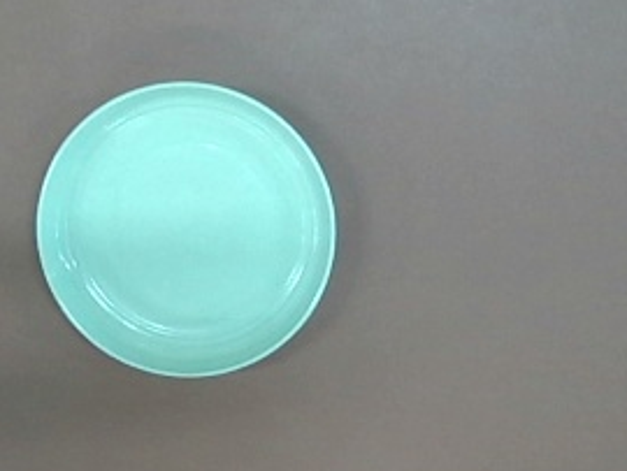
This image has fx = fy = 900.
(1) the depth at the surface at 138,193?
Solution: Close to 613 millimetres.
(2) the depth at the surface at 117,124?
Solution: Close to 601 millimetres.
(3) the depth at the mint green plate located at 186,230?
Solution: Close to 617 millimetres.
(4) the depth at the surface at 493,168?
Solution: Close to 618 millimetres.
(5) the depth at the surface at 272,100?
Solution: Close to 608 millimetres.
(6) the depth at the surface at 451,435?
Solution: Close to 645 millimetres.
